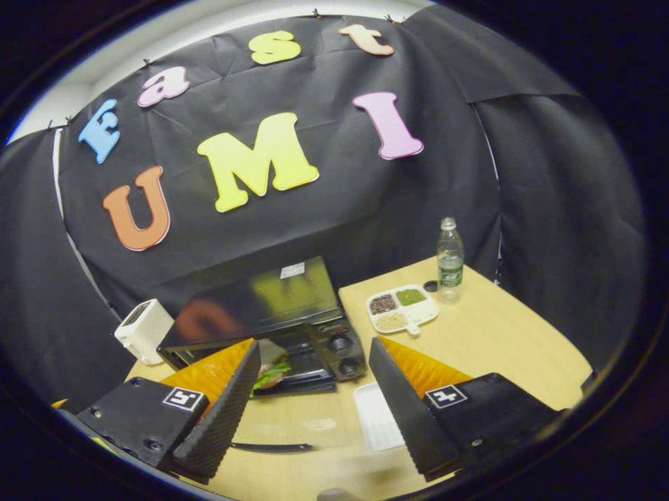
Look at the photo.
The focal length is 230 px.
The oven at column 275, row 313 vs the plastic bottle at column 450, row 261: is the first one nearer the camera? Yes.
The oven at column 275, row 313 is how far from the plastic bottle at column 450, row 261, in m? Around 0.372 m.
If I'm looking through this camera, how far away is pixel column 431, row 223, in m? I'd say 0.756 m.
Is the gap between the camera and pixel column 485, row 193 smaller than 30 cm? No.
